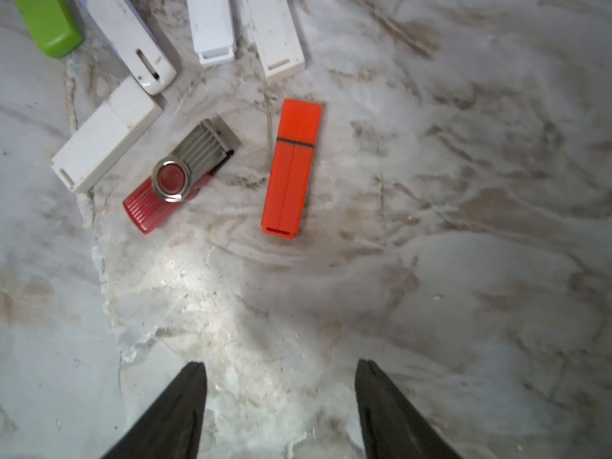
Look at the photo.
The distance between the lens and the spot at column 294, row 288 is 12.2 centimeters.
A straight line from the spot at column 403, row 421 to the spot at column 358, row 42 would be 13.1 centimeters long.
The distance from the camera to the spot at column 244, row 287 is 12.1 centimeters.
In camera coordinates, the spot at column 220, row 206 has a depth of 11.9 centimeters.
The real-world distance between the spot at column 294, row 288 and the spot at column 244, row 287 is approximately 2.4 centimeters.
